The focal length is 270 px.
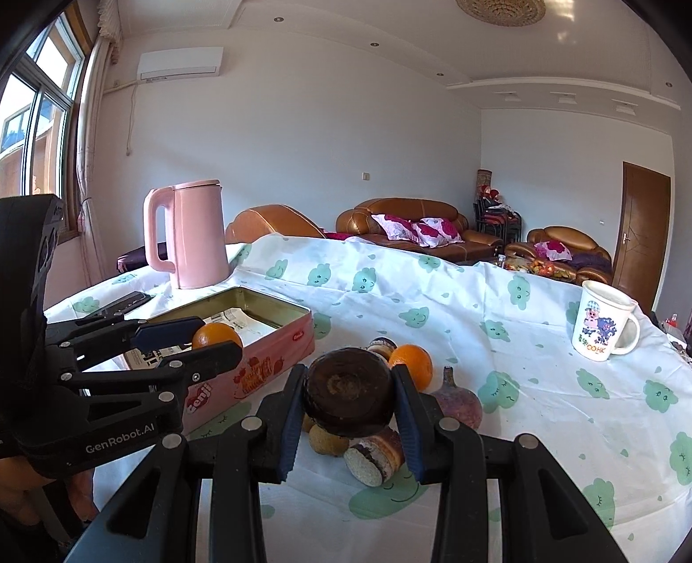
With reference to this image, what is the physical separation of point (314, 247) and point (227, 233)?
5.503ft

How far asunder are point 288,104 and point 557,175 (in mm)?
3843

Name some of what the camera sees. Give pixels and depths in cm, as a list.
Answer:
- dark brown round fruit (347, 398): 9.4 cm

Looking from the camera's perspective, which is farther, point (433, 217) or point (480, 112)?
point (480, 112)

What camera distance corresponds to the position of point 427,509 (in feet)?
0.401

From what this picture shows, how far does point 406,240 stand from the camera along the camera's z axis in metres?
2.548

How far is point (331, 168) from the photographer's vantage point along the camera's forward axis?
2758 mm

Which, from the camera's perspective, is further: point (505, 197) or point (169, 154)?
point (505, 197)

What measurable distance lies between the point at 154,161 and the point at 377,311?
2461 millimetres

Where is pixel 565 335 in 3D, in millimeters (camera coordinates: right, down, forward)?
(357, 80, 330)

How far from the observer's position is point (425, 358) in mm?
230

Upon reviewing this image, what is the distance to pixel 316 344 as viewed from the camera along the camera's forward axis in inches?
12.54

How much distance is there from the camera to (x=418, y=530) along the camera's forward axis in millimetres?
108

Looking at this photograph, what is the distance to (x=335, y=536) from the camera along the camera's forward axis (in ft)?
0.352

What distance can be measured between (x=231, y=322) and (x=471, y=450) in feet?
1.164

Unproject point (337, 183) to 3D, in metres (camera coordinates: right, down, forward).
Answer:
(-0.090, -1.069, 2.845)

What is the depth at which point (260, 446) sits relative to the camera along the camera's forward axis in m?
0.066
